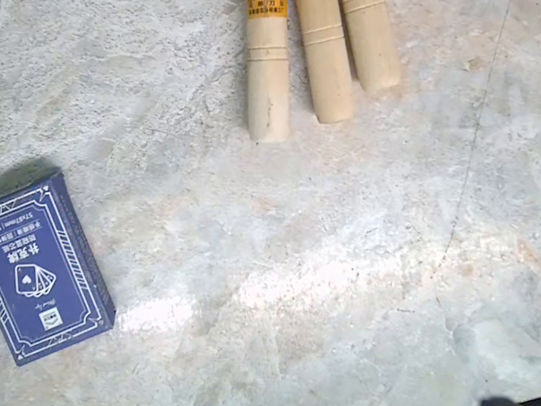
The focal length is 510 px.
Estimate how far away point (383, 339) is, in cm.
33.5
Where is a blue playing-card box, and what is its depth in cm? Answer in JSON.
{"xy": [33, 261], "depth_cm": 29.1}
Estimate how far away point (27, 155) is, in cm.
30.4
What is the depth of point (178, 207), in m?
0.315
